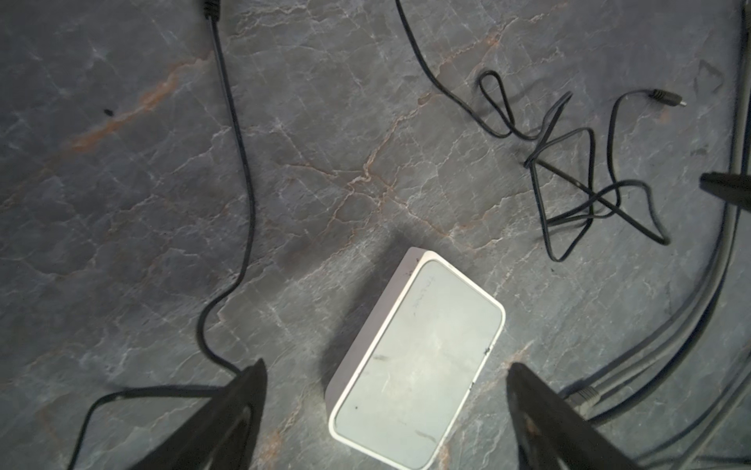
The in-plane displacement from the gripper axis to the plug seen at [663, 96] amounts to 9.5 inches right and 3.3 inches up.
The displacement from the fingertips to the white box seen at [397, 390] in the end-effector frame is 0.4 inches right, 1.9 inches down and 1.2 inches forward.
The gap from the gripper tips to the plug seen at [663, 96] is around 12.3 inches.
